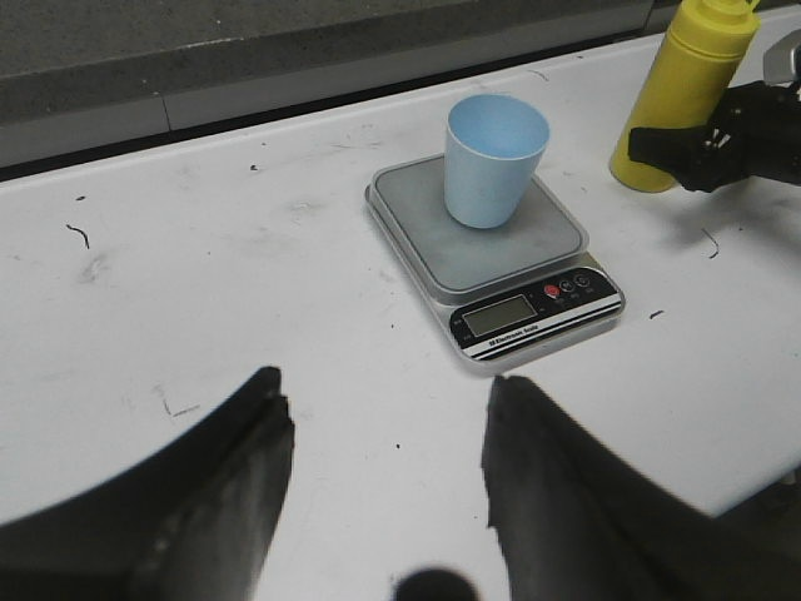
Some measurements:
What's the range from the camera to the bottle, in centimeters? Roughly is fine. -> 47 centimetres
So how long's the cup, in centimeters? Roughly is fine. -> 10 centimetres
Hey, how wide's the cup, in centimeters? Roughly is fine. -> 7 centimetres
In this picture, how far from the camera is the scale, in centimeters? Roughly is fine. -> 47 centimetres
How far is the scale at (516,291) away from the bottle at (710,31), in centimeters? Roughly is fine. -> 24 centimetres
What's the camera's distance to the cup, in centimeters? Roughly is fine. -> 47 centimetres
